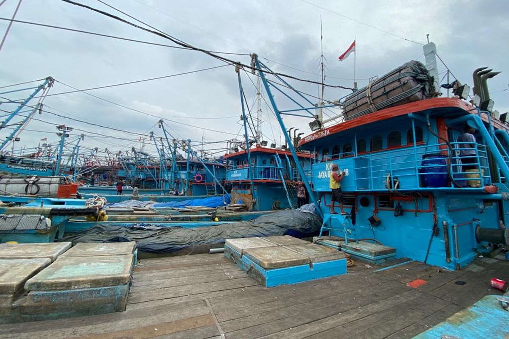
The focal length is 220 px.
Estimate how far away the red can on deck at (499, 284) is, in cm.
487.9
